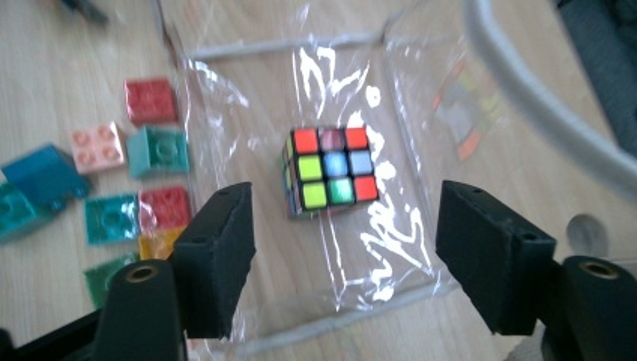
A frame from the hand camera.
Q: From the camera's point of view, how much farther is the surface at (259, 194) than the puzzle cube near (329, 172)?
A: 4.5 centimeters.
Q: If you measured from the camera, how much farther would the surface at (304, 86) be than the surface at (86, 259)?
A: 6.3 centimeters.
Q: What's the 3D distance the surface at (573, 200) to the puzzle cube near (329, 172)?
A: 26.9 centimeters.
